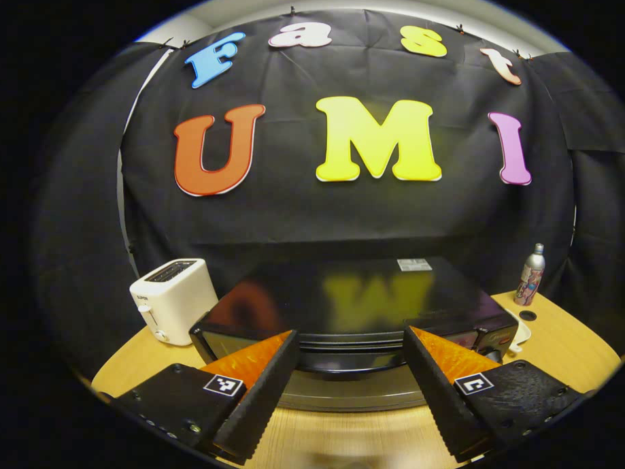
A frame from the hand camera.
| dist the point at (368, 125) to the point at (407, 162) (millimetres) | 149 |
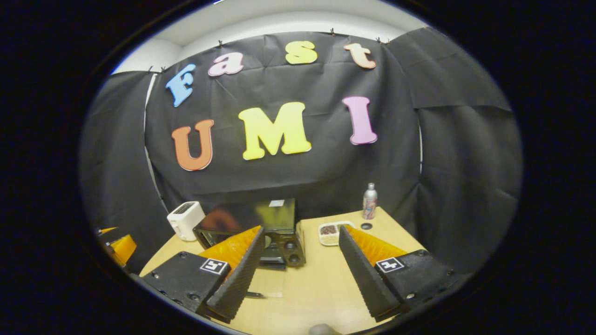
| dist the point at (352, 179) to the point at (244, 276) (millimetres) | 781 |
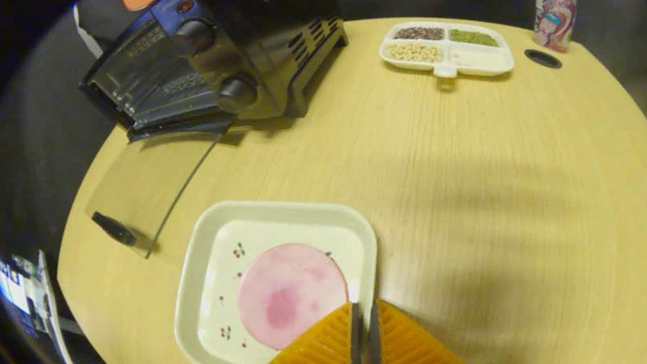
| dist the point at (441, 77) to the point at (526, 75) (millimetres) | 112 |
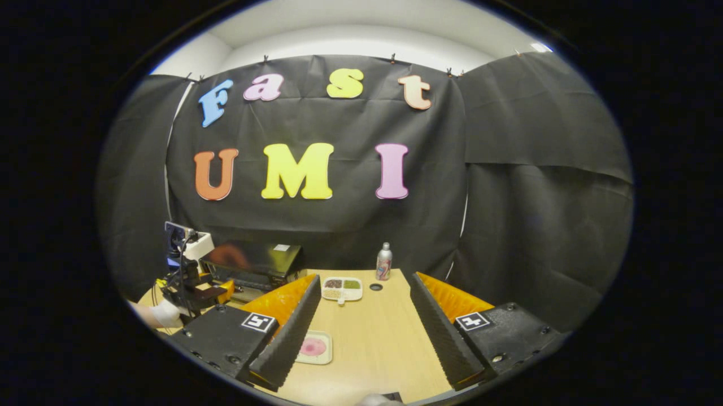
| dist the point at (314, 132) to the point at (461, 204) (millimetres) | 891 |
